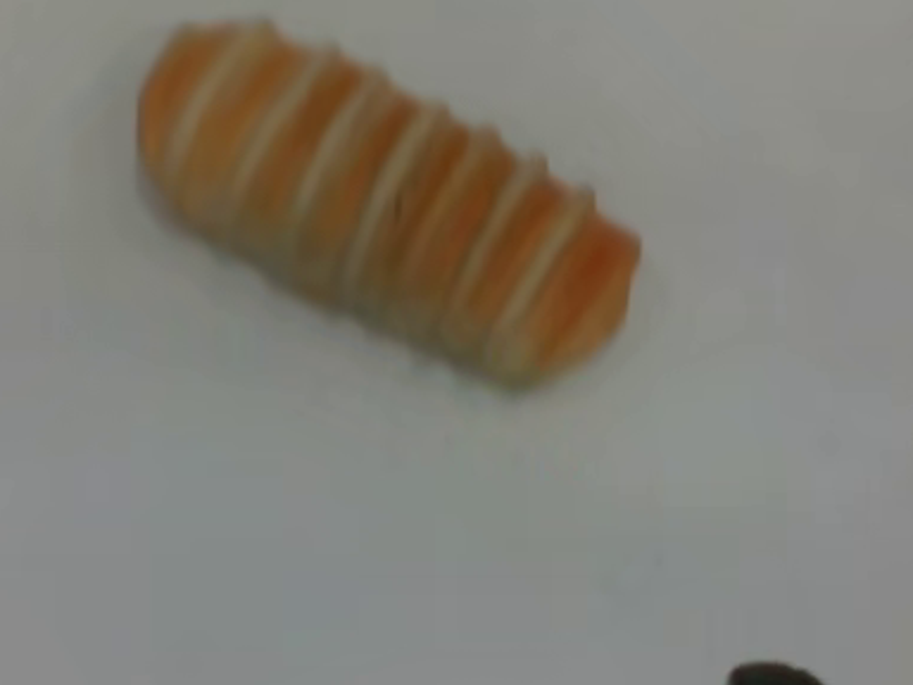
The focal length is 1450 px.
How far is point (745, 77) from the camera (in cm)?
42.8
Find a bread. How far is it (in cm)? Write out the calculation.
Pixel: (388, 203)
Endpoints: (143, 82), (619, 327)
Size in pixels = sqrt((619 - 143)^2 + (327 - 82)^2) = 535 px
Physical size ≈ 13.4 cm
Depth = focal length * physical size / size in pixels = 1450 * 13.4 / 535 = 36.3 cm
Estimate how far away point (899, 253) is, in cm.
41.2
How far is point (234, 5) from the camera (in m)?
0.419
